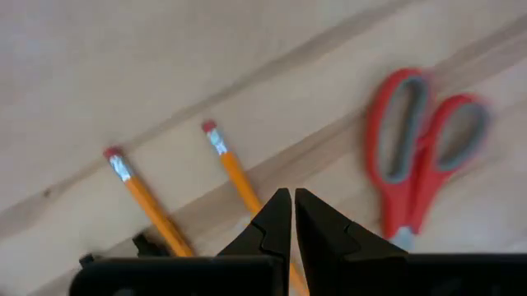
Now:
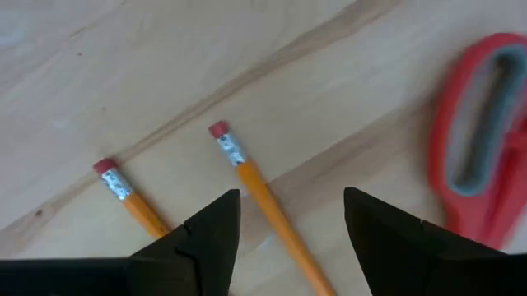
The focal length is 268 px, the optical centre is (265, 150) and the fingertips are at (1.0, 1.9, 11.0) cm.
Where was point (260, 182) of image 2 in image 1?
[240, 170]
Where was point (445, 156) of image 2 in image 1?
[377, 156]
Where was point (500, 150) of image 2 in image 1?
[414, 149]
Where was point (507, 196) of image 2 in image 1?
[422, 184]
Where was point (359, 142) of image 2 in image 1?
[317, 141]
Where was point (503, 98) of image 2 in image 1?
[415, 112]
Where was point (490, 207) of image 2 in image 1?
[412, 193]
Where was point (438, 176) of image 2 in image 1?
[373, 169]
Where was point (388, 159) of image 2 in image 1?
[338, 155]
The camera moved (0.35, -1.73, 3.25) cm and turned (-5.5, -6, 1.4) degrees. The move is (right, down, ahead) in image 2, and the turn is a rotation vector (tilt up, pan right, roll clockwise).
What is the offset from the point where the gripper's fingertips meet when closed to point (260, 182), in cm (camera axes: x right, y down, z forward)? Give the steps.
Same point in image 1: (240, 170)
Lens distortion: small
Corrected for the turn = (240, 170) rotated by (5.5, 6, -1.4) degrees = (268, 144)
Parallax in y = 144 − 182 = -38 px
Pixels from centre = 144 − 150 = -6 px
Depth = (focal length × move down − pixels from centre × move ahead) / parallax = (268 × (-1.73) − (-6) × 3.25) / (-38) = (-463.64 − (-19.5)) / (-38) = -444.14 / (-38) = 11.7 cm
Right of the camera = (x − centre x) × depth / focal length = (260 − 265) × 11.7 / 268 = -0.2 cm
Down from the camera = (y − centre y) × depth / focal length = (182 − 150) × 11.7 / 268 = 1.4 cm
Offset = (right, down, depth) − fingertips = (-0.2, 1.4, 11.7) − (1.0, 1.9, 11.0) = (-1.2, -0.5, 0.7) cm
If I closed now, would that point be between the fingertips? maybe
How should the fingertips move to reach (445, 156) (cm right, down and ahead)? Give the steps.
Same point in image 1: (377, 156)
Lens distortion: small
Corrected for the turn = (377, 156) rotated by (5.5, 6, -1.4) degrees = (412, 127)
Parallax in x = 412 − 445 = -33 px
Pixels from centre = 412 − 265 = 147 px
Depth = (focal length × move right − pixels from centre × move ahead) / parallax = (268 × 0.35 − 147 × 3.25) / (-33) = (93.8 − 477.75) / (-33) = -383.95 / (-33) = 11.6 cm
Right of the camera = (x − centre x) × depth / focal length = (445 − 265) × 11.6 / 268 = 7.8 cm
Down from the camera = (y − centre y) × depth / focal length = (156 − 150) × 11.6 / 268 = 0.3 cm
Offset = (right, down, depth) − fingertips = (7.8, 0.3, 11.6) − (1.0, 1.9, 11.0) = (6.8, -1.6, 0.6) cm
If I closed now, would that point be between the fingertips? no
